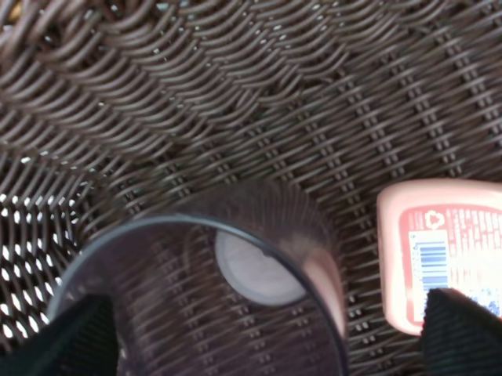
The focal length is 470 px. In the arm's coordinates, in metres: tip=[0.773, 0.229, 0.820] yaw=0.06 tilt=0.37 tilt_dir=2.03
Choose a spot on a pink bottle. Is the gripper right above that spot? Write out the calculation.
Pink bottle: at (439, 251)
Where the gripper would land: (289, 249)
Error right in the picture ≈ 0.053 m
Error up in the picture ≈ 0.008 m
Picture right, in the arm's axes = (cos(yaw), sin(yaw)) = (cos(0.06), sin(0.06)) = (0.998, 0.060)
Picture up, in the arm's axes = (-sin(yaw), cos(yaw)) = (-0.060, 0.998)
Move = error right × picture right + error up × picture up = 0.053 × (0.998, 0.060) + 0.008 × (-0.060, 0.998) = (0.052, 0.011) m
New position = tip + move = (0.773, 0.229) + (0.052, 0.011) = (0.825, 0.240) m
Length of the move = √(0.052² + 0.011²) = 0.053 m
Lined up (within 0.02 m)? 0.053 ≥ 0.02, so no
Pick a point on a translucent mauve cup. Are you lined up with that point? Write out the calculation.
Translucent mauve cup: at (212, 297)
Where the gripper would land: (289, 249)
Error right in the picture ≈ -0.032 m
Error up in the picture ≈ -0.020 m
Picture right, in the arm's axes = (cos(yaw), sin(yaw)) = (cos(0.06), sin(0.06)) = (0.998, 0.060)
Picture up, in the arm's axes = (-sin(yaw), cos(yaw)) = (-0.060, 0.998)
Move = error right × picture right + error up × picture up = -0.032 × (0.998, 0.060) + (-0.020) × (-0.060, 0.998) = (-0.031, -0.022) m
New position = tip + move = (0.773, 0.229) + (-0.031, -0.022) = (0.742, 0.207) m
Length of the move = √((-0.031)² + (-0.022)²) = 0.038 m
Lined up (within 0.02 m)? 0.038 ≥ 0.02, so no
